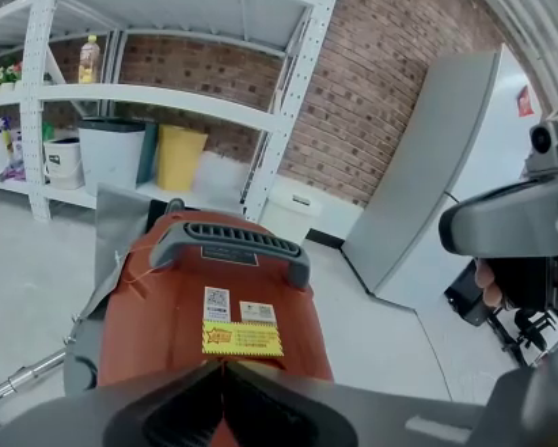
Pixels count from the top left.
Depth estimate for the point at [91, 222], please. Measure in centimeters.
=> Approx. 72.2 centimeters.
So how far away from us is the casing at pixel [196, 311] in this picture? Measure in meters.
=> Approx. 0.126 meters.
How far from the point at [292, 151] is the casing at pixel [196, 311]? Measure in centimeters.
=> Approx. 129.5 centimeters.
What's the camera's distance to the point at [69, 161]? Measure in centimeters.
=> Approx. 51.8 centimeters.
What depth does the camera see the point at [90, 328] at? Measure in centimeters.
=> Approx. 11.4 centimeters.
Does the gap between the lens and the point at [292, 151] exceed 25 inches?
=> Yes.
